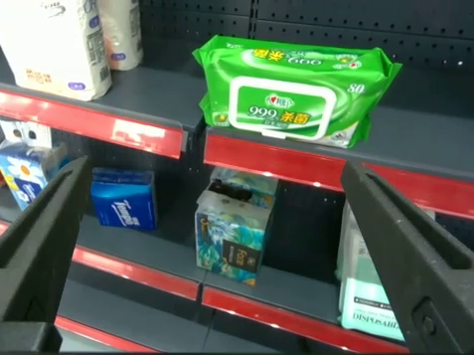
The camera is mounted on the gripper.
how wide the green wipes pack at (294,89) is?
A) 50 mm B) 108 mm

B)

Looking at this photo, what's the depth of the green wipes pack at (294,89)?
A) 351 mm B) 200 mm C) 617 mm

A)

How long is the green wipes pack at (294,89) at its longest point?
A) 334 mm B) 188 mm C) 595 mm D) 1060 mm

B)

